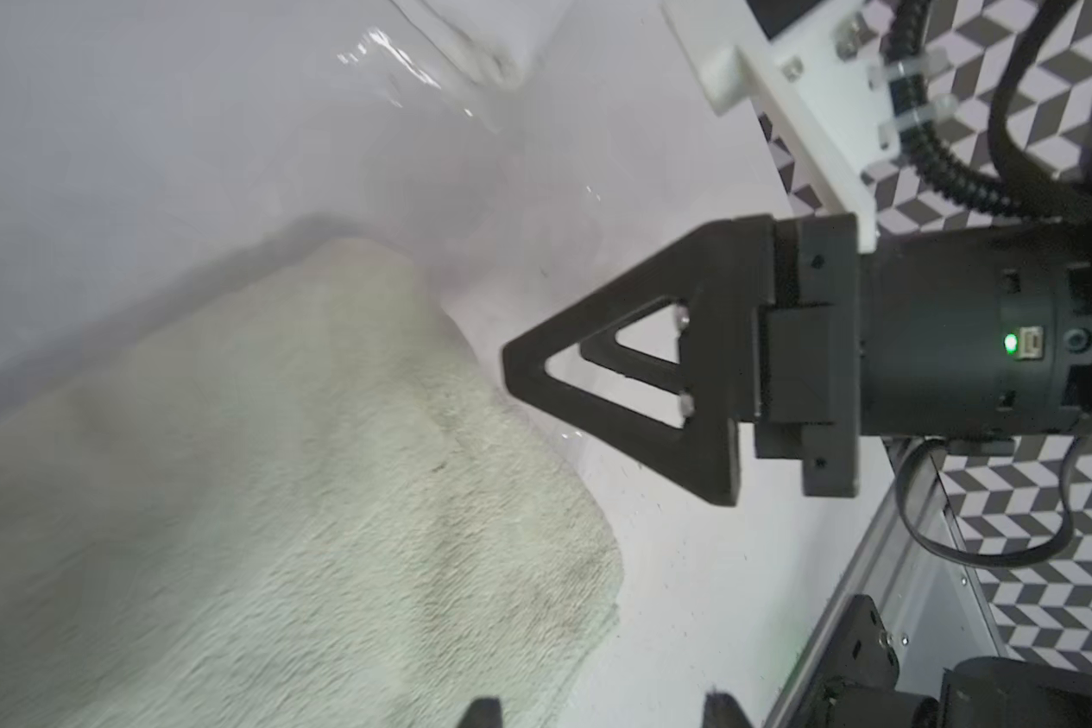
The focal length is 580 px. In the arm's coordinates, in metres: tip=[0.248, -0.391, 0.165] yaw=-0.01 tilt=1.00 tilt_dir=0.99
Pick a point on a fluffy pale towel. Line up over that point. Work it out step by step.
Fluffy pale towel: pixel (147, 628)
Going straight down, the gripper lands at: (312, 630)
Offset right in the image ≈ -0.042 m
Offset up in the image ≈ 0.003 m
Image right, in the arm's axes = (cos(yaw), sin(yaw)) = (cos(-0.01), sin(-0.01)) = (1.000, -0.010)
Image up, in the arm's axes = (-sin(yaw), cos(yaw)) = (0.010, 1.000)
Move = offset right * image right + offset up * image up = -0.042 * (1.000, -0.010) + 0.003 * (0.010, 1.000) = (-0.042, 0.003) m
New position = tip + move = (0.248, -0.391) + (-0.042, 0.003) = (0.206, -0.388) m
Distance to move = sqrt((-0.042)^2 + 0.003^2) = 0.042 m
Already lined up (within 0.02 m)? 0.042 >= 0.02, so no
